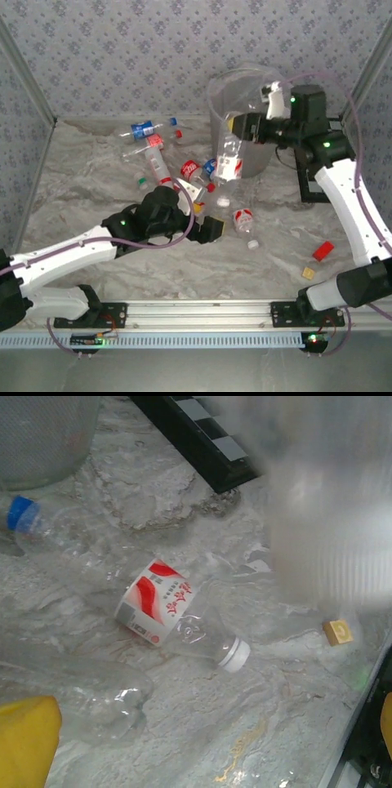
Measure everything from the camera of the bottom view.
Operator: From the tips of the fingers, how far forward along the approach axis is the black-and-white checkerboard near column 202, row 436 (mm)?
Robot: 416 millimeters.
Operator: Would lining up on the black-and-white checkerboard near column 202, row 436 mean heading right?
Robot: Nope.
